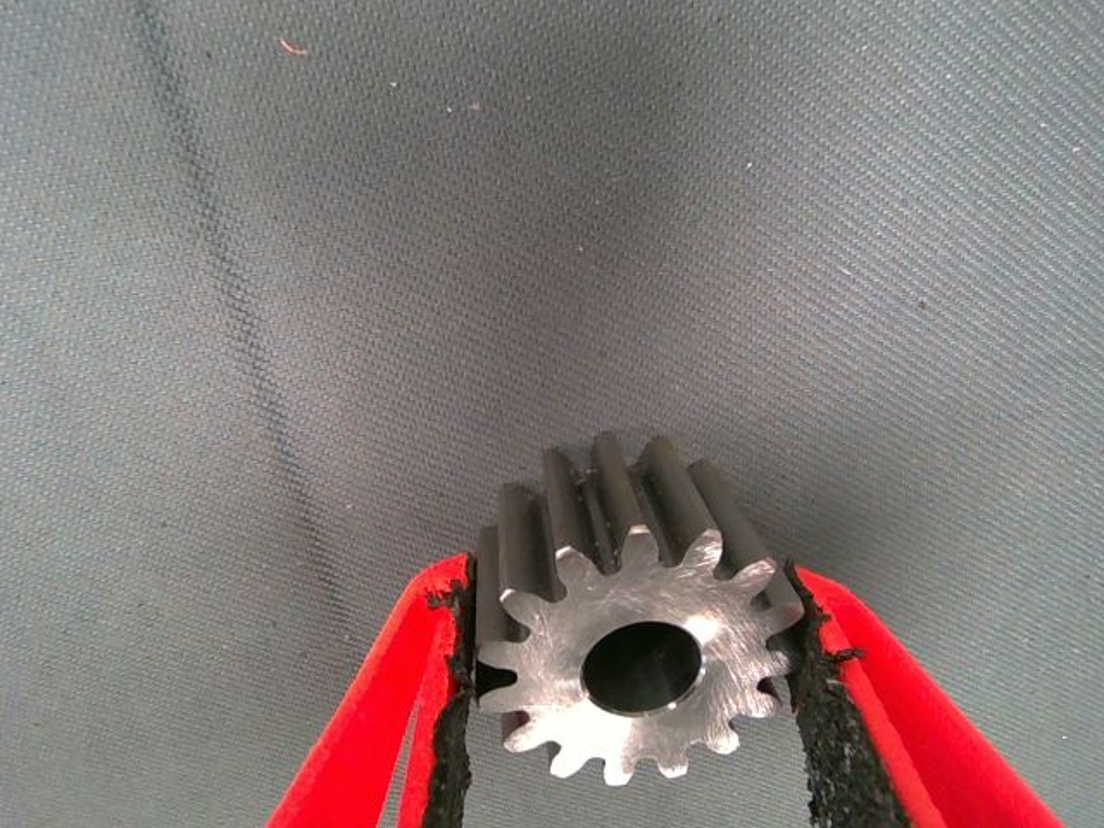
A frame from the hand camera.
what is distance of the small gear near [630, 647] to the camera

about 89 millimeters

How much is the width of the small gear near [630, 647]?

about 39 millimeters

